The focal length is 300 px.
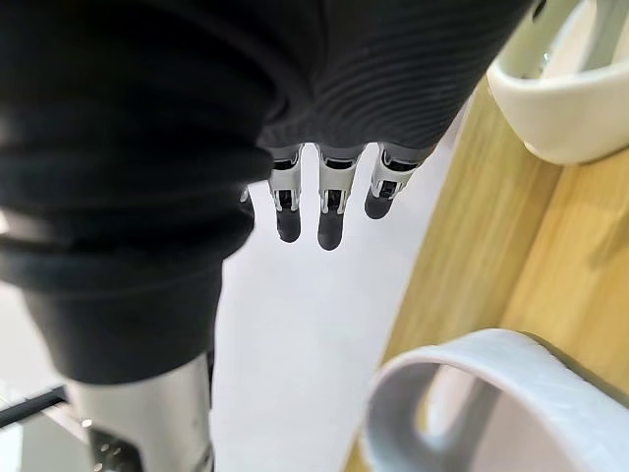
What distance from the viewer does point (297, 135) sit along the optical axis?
73mm

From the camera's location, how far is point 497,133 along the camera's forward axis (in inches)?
8.82

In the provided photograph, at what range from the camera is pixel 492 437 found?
0.153m

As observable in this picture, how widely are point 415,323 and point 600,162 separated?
6.48 inches

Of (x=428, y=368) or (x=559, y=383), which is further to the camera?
(x=428, y=368)

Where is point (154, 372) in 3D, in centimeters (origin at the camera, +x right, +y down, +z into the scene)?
(-2.9, 2.4, 5.7)

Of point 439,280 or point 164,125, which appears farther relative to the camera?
point 439,280

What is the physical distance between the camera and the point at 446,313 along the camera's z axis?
9.72 inches

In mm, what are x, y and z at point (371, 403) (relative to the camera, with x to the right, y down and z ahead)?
(41, 98, 187)

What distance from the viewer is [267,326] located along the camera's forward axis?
1.222 ft

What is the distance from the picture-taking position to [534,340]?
138mm

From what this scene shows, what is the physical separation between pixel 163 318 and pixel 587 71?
22.5 cm

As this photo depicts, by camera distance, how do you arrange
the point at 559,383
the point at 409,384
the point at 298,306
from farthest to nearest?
the point at 298,306, the point at 409,384, the point at 559,383

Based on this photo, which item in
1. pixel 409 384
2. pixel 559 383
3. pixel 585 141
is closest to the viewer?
pixel 559 383

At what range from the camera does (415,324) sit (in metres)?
0.259

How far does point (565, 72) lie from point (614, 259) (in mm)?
109

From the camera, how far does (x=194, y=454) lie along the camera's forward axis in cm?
7.0

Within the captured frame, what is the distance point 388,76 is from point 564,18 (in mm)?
192

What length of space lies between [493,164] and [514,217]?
0.142 ft

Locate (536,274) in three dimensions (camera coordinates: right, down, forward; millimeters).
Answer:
(152, 18, 195)

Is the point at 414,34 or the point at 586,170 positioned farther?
the point at 586,170

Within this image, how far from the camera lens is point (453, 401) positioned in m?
0.208
